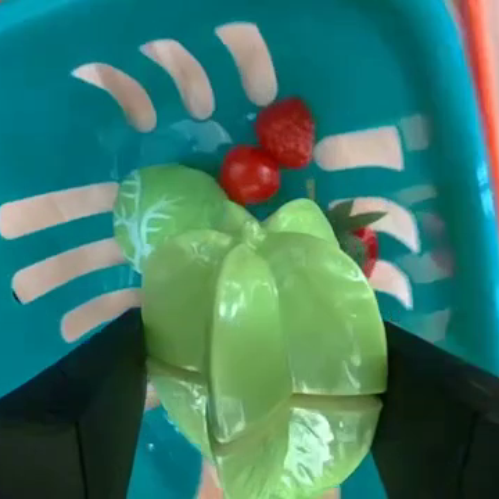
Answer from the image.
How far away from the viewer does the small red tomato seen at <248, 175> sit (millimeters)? 180mm
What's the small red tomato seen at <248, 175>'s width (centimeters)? 2.3cm
